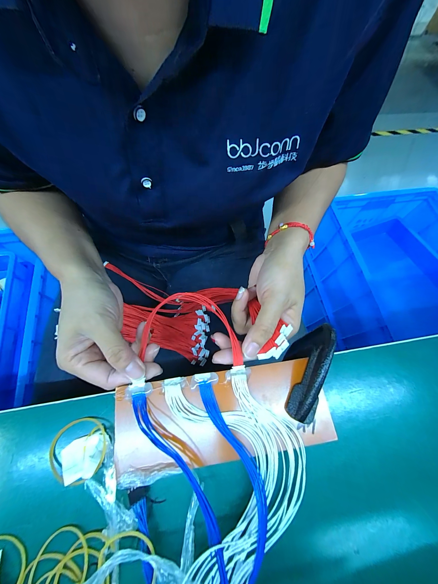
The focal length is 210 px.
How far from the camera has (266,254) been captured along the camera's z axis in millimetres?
254

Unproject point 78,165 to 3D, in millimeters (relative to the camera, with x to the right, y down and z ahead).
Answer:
(-136, -123, 208)

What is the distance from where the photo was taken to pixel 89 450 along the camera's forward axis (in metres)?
0.181

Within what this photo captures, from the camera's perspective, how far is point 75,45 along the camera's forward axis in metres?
0.131

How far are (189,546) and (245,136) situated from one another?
34.2 cm

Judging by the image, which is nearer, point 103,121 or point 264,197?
point 103,121

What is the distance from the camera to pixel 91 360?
0.203 m

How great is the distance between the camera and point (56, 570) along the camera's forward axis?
0.159 m

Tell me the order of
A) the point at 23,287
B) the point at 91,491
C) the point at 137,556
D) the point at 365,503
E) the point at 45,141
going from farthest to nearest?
the point at 23,287, the point at 365,503, the point at 45,141, the point at 91,491, the point at 137,556

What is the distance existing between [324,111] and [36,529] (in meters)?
0.432

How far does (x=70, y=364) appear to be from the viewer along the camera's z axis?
194mm

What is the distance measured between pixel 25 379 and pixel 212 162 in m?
0.591

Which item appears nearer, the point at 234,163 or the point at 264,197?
the point at 234,163

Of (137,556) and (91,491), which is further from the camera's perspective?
(91,491)

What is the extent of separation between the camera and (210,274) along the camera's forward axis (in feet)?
1.240

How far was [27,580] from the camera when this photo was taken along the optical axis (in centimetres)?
15.7

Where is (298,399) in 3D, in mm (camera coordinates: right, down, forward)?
(73, 99, 198)

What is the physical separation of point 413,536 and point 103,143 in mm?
549

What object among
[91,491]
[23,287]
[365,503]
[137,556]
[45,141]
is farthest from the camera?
[23,287]

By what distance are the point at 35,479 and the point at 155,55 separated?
0.351 metres

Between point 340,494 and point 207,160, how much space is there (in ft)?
1.584

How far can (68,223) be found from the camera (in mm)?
289

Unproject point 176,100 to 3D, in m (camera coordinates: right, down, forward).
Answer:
(-0.034, -0.153, 0.171)
